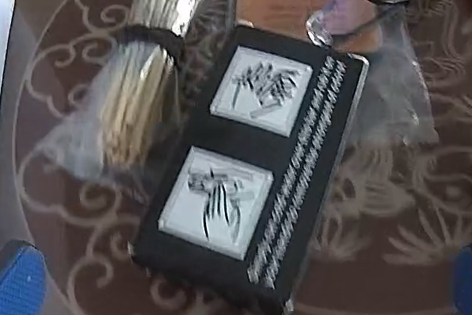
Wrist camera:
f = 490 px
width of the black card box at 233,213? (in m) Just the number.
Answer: 0.056
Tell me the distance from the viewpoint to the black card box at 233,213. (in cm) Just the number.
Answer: 16.3
